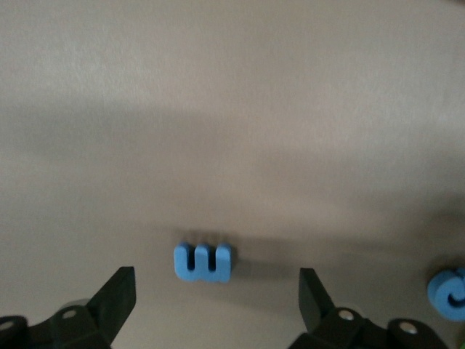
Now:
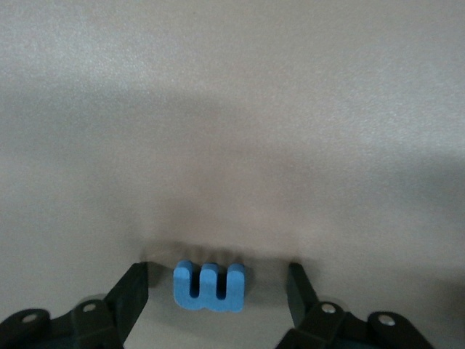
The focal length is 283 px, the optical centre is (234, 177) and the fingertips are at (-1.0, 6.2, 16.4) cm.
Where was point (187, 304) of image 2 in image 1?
[185, 276]
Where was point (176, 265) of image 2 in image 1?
[176, 246]
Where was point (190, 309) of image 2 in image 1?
[188, 280]
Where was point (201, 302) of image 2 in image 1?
[197, 275]
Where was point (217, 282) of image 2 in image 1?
[209, 258]
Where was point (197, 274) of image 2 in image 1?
[193, 253]
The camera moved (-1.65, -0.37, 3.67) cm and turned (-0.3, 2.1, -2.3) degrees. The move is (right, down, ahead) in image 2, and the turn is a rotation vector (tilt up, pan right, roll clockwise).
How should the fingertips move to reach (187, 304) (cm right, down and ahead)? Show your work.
Match in image 1: (185, 276)
Lens distortion: small
With the camera's turn undone = (185, 276) rotated by (0.3, -2.1, 2.3) degrees = (170, 273)
Shift in y = 273 - 304 = -31 px
Pixels from centre = 273 - 177 = 96 px
Depth = (focal length * move down - pixels from centre * move ahead) / shift = (283 * (-0.37) - 96 * 3.67) / (-31) = (-104.71 - 352.32) / (-31) = -457.03 / (-31) = 14.7 cm
Right of the camera = (x - centre x) * depth / focal length = (187 - 234) * 14.7 / 283 = -2.4 cm
Down from the camera = (y - centre y) * depth / focal length = (304 - 177) * 14.7 / 283 = 6.6 cm
Offset = (right, down, depth) - fingertips = (-2.4, 6.6, 14.7) - (-1.0, 6.2, 16.4) = (-1.4, 0.4, -1.7) cm
Between the fingers? yes
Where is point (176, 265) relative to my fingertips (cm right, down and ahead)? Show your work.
Match in image 1: (176, 246)
Lens distortion: small
With the camera's turn undone = (176, 246) rotated by (0.3, -2.1, 2.3) degrees = (162, 242)
Shift in y = 242 - 265 = -23 px
Pixels from centre = 242 - 177 = 65 px
Depth = (focal length * move down - pixels from centre * move ahead) / shift = (283 * (-0.37) - 65 * 3.67) / (-23) = (-104.71 - 238.55) / (-23) = -343.26 / (-23) = 14.9 cm
Right of the camera = (x - centre x) * depth / focal length = (176 - 234) * 14.9 / 283 = -3.1 cm
Down from the camera = (y - centre y) * depth / focal length = (265 - 177) * 14.9 / 283 = 4.6 cm
Offset = (right, down, depth) - fingertips = (-3.1, 4.6, 14.9) - (-1.0, 6.2, 16.4) = (-2.1, -1.6, -1.5) cm
Between the fingers? maybe
